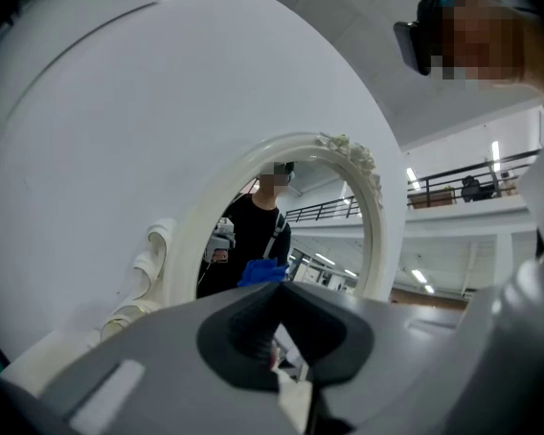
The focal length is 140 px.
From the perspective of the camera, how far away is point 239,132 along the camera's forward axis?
25.3 centimetres

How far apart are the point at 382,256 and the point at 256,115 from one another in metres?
0.514

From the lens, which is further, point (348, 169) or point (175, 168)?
point (348, 169)

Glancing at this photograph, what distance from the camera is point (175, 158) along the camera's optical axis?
217mm

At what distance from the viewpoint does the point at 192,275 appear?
7.62 inches

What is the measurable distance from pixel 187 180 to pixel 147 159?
3.46 inches

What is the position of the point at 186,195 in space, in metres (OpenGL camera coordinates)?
(-0.143, 0.035, -0.220)

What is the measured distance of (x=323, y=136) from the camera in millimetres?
300

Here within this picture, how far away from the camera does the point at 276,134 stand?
0.284m

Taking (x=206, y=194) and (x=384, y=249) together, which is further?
(x=384, y=249)

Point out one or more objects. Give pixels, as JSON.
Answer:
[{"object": "mirror", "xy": [286, 222]}]

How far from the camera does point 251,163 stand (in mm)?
234

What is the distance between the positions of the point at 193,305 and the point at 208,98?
0.358 meters

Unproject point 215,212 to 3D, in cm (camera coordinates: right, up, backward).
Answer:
(-8.8, 0.8, -21.6)

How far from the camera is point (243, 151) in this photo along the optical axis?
0.253 m

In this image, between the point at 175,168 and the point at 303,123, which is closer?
the point at 175,168

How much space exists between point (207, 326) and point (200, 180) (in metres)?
0.226

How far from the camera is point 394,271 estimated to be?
0.503 metres
